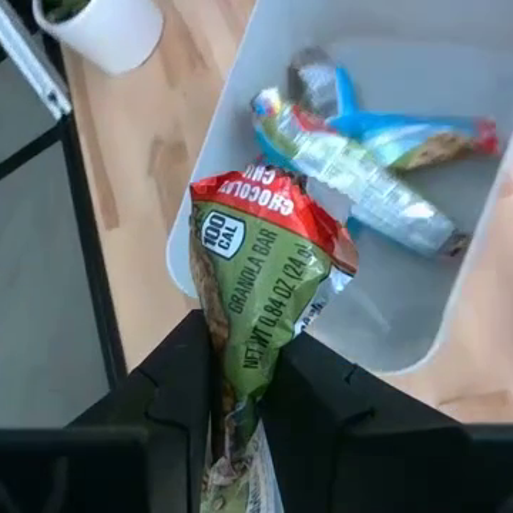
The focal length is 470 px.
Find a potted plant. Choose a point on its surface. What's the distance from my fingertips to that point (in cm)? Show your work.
Where the fingertips would meet: at (242, 333), depth ≈ 10.9 cm
Potted plant: at (109, 29), depth ≈ 34.6 cm
Forward = object depth − fingertip depth = 34.6 − 10.9 = 23.7 cm
Right of the fingertips ≈ -7.6 cm
Down from the fingertips ≈ -18.7 cm
Distance = √(forward² + right² + down²) = √(23.7² + (-7.6)² + (-18.7)²) = 31.1 cm
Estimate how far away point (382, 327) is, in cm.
26.6
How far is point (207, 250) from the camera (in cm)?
9.1
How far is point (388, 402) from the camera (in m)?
0.06
